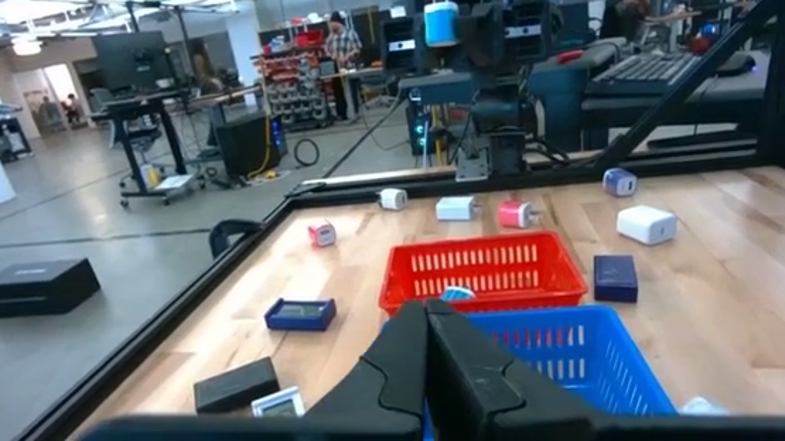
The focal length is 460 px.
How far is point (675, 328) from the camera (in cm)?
35.8
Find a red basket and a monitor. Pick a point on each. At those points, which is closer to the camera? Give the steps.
Red basket: pixel (521, 274), depth ≈ 43.5 cm
Monitor: pixel (133, 54), depth ≈ 341.6 cm
Depths: 43.5 < 341.6
Closer: red basket
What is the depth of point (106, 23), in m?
4.633
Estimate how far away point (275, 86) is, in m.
4.810
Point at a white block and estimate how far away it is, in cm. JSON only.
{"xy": [647, 224], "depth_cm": 48.1}
